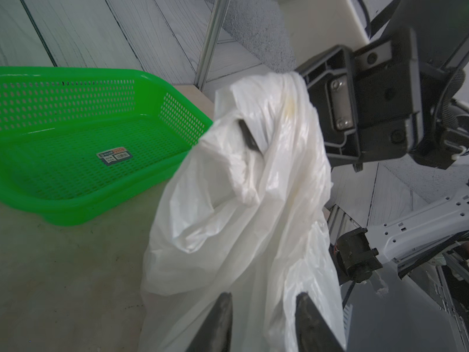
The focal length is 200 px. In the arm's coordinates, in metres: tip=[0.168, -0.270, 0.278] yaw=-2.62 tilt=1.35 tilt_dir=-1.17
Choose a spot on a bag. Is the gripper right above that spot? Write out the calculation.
Bag: pixel (239, 232)
Spot straight below the gripper: (258, 298)
Offset right in the image ≈ -0.019 m
Offset up in the image ≈ 0.019 m
Image right, in the arm's axes = (cos(yaw), sin(yaw)) = (cos(-2.62), sin(-2.62)) = (-0.867, -0.498)
Image up, in the arm's axes = (-sin(yaw), cos(yaw)) = (0.498, -0.867)
Move = offset right * image right + offset up * image up = -0.019 * (-0.867, -0.498) + 0.019 * (0.498, -0.867) = (0.026, -0.007) m
Goal = tip + move = (0.168, -0.270) + (0.026, -0.007) = (0.194, -0.277) m
Distance to move = sqrt(0.026^2 + (-0.007)^2) = 0.027 m
Lined up (within 0.02 m)? 0.027 >= 0.02, so no
